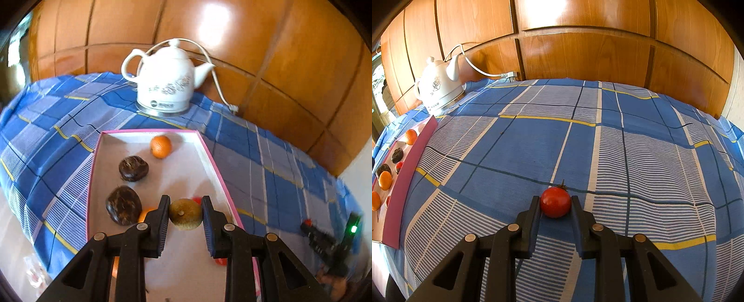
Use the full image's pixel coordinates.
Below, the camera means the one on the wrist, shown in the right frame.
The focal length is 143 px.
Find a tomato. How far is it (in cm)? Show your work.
Pixel: (555, 202)
Edges: (548, 187), (562, 216)
Apparent size = √((562 − 548)² + (216 − 187)²) = 32 px
Actual size ≈ 2.6 cm
Distance = focal length × actual size / apparent size = 143 × 2.6 / 32 = 11.6 cm
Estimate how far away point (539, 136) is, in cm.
18.8
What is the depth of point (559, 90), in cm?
28.8
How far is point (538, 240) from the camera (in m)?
0.10
